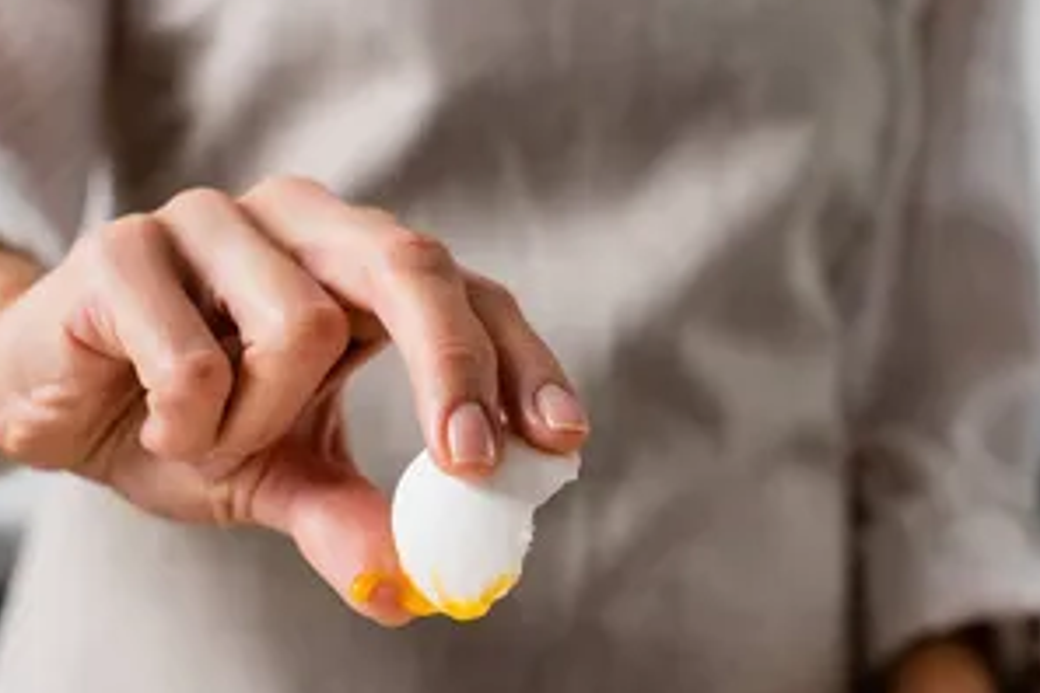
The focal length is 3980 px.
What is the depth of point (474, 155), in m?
1.188
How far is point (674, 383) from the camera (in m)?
1.195
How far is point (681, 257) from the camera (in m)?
1.193
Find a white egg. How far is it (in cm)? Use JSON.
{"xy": [474, 526], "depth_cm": 86.8}
